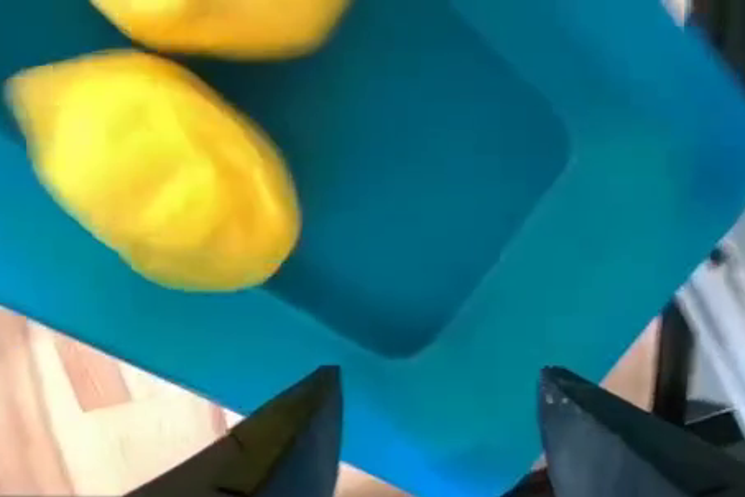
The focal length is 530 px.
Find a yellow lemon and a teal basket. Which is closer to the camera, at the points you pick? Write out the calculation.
Yellow lemon: pixel (155, 163), depth ~ 11.4 cm
Teal basket: pixel (517, 139), depth ~ 18.5 cm
Compare the depths: 11.4 < 18.5
Answer: yellow lemon
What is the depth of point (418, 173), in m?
0.180
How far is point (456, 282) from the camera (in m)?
0.196
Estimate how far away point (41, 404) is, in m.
0.173
